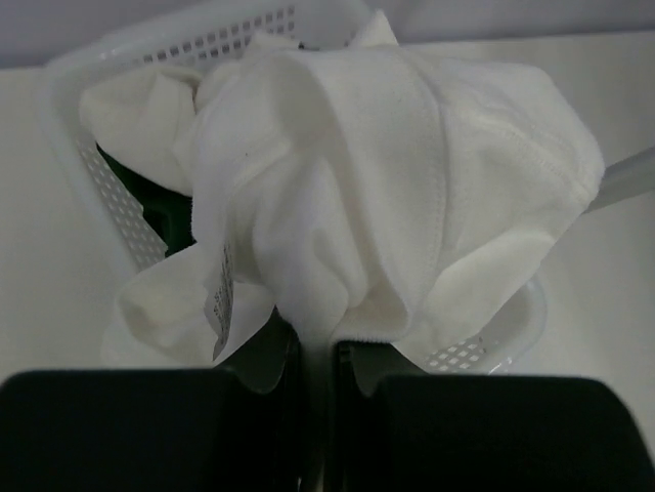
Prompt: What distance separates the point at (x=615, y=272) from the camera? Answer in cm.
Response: 45.9cm.

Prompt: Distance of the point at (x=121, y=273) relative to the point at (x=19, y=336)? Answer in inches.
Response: 5.8in.

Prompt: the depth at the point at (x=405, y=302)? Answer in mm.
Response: 89mm.

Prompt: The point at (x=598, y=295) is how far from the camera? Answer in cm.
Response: 44.7cm.

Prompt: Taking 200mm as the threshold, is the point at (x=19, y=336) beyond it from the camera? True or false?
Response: True.

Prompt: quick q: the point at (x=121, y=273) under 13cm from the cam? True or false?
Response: False.

